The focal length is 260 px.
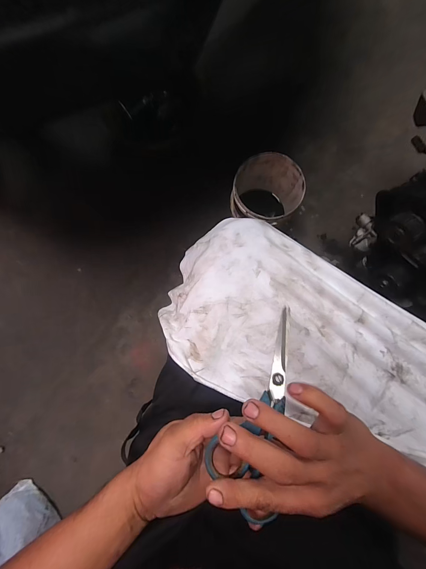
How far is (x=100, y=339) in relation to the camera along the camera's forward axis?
77.0 centimetres

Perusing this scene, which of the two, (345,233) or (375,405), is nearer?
(375,405)

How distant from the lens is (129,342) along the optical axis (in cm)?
77.3

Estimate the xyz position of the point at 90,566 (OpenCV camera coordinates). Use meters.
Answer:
(-0.109, 0.251, 0.228)

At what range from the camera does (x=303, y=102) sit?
0.909 metres

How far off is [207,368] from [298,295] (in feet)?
0.588

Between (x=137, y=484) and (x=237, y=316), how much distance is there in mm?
235

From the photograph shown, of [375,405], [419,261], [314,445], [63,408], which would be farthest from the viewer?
[63,408]

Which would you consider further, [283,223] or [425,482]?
[283,223]

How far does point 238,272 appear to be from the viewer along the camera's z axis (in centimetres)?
40.3

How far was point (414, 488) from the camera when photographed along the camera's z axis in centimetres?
22.5

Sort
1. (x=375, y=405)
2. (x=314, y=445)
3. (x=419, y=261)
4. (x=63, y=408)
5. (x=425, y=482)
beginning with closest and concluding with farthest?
1. (x=314, y=445)
2. (x=425, y=482)
3. (x=375, y=405)
4. (x=419, y=261)
5. (x=63, y=408)

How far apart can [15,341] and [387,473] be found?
0.939 m

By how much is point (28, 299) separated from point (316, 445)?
89.9 centimetres

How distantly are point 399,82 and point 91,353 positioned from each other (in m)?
1.347

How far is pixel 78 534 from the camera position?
23.5 centimetres

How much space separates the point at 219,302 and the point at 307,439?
0.235 m

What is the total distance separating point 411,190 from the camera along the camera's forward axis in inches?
18.71

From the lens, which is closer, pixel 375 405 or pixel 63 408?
pixel 375 405

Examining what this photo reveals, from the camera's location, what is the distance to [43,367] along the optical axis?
0.775m

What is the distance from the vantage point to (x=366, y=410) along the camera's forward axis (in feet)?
1.237

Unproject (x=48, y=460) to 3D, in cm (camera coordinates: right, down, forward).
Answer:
(-46.9, 50.3, 73.1)

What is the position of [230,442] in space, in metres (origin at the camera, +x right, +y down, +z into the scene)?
(0.013, 0.120, 0.194)
